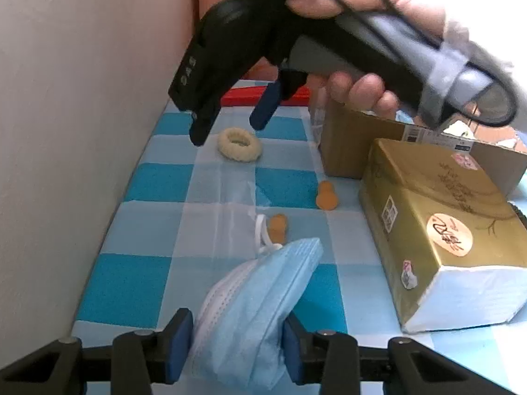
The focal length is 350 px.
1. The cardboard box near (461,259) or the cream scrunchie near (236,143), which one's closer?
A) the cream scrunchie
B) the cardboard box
B
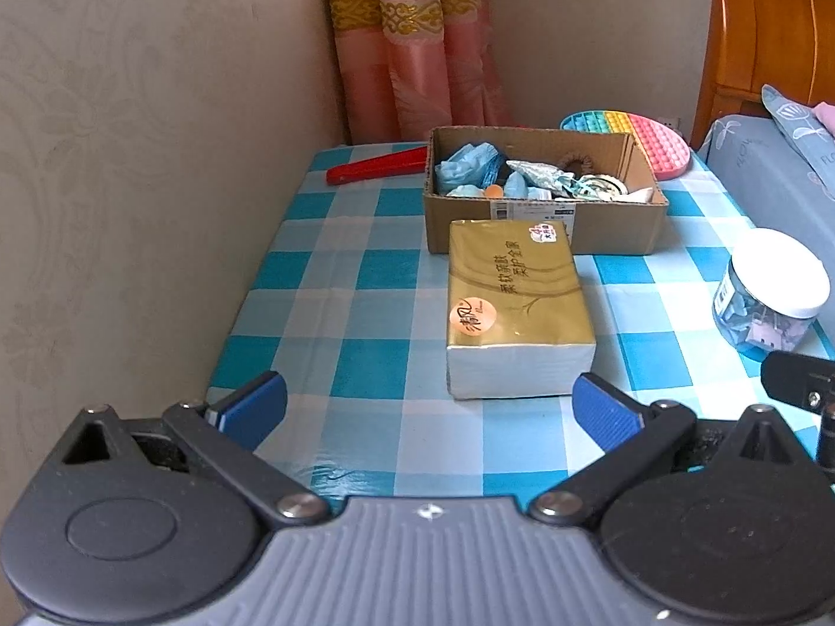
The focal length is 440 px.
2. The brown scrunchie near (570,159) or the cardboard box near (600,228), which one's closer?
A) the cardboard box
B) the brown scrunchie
A
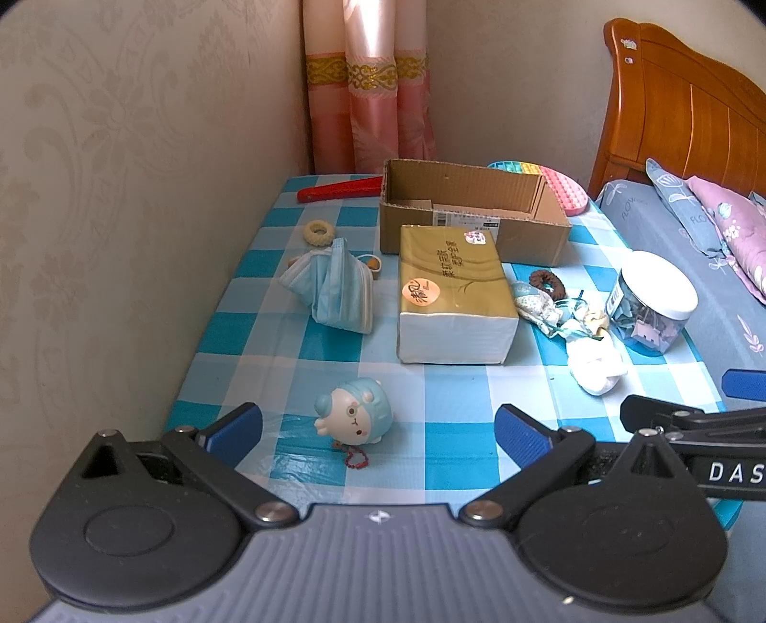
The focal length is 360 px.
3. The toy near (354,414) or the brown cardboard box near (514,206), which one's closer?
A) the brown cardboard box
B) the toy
B
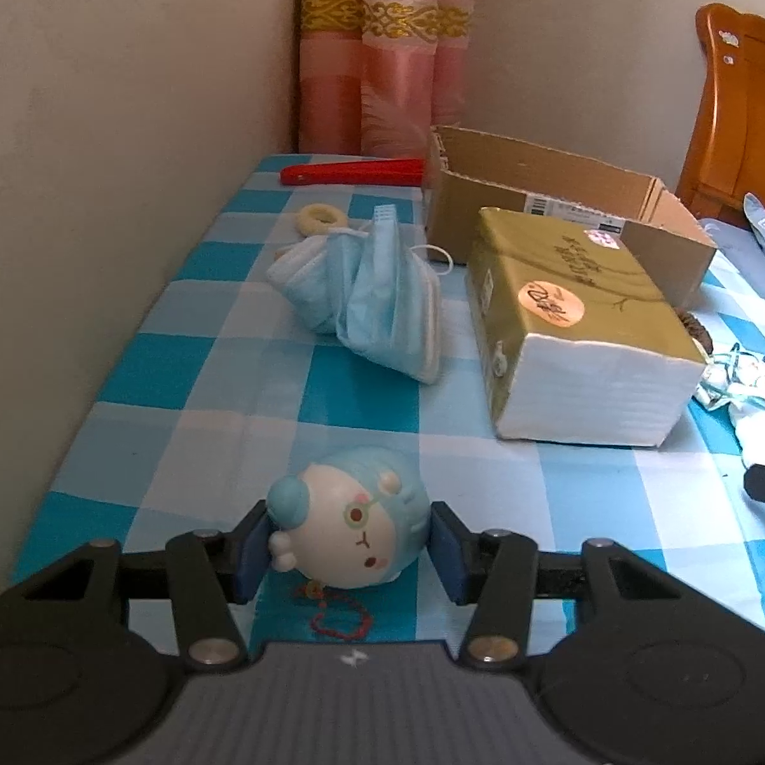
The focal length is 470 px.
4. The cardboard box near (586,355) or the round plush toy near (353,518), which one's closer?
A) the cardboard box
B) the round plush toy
B
